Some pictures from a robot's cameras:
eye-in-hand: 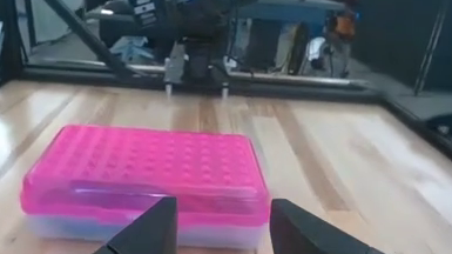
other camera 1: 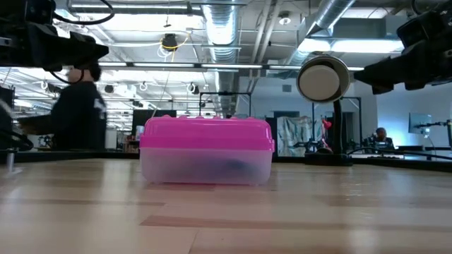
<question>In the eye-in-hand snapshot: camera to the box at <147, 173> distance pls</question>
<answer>About 326 mm</answer>
